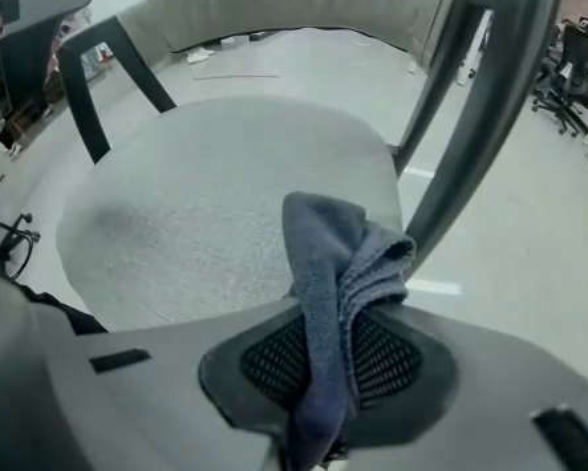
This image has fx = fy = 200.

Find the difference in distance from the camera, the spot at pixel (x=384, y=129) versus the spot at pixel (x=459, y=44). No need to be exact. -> 79 centimeters
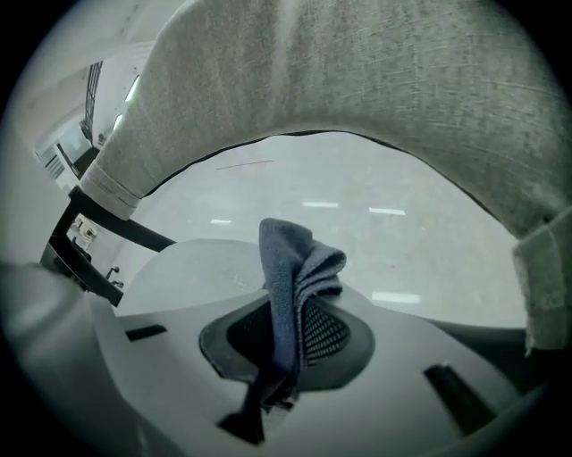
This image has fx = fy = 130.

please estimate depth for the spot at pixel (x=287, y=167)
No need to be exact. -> 119 centimeters
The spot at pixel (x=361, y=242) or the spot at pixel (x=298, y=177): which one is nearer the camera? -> the spot at pixel (x=361, y=242)
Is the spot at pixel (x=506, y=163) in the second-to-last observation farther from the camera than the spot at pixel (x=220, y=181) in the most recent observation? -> no
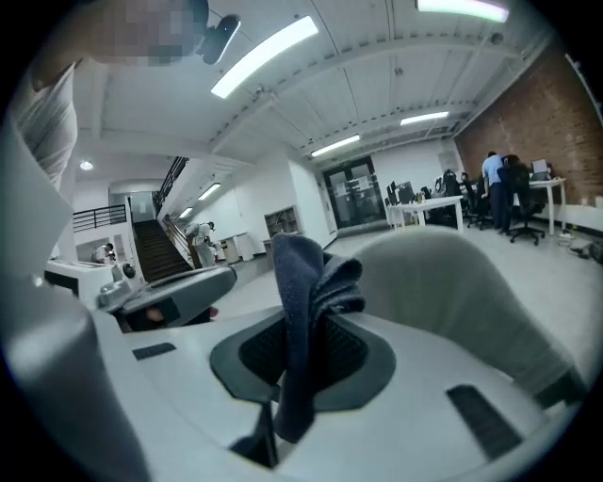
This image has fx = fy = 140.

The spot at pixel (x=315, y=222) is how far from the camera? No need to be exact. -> 363 centimeters
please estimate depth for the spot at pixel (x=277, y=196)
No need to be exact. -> 323 centimeters
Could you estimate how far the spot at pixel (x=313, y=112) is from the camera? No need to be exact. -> 218 centimeters
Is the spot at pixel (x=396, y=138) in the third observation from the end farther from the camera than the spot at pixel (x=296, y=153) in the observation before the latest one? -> no
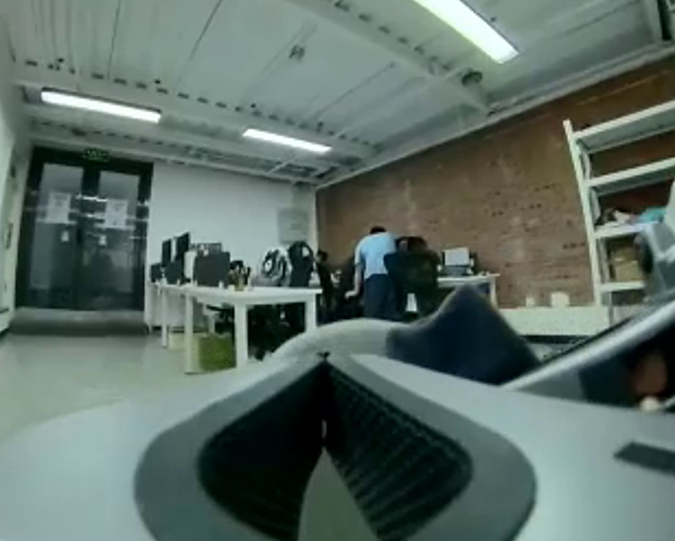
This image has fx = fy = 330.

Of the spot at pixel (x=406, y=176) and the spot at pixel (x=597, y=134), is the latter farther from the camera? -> no
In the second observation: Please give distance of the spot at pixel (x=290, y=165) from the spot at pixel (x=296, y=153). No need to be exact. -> 25 centimeters
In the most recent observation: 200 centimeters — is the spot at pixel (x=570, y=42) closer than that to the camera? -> no
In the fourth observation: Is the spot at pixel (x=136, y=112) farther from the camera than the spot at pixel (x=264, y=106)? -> no
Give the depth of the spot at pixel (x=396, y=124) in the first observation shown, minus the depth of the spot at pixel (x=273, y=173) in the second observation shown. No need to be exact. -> -31 centimeters
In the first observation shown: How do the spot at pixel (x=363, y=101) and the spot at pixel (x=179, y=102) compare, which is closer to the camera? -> the spot at pixel (x=363, y=101)
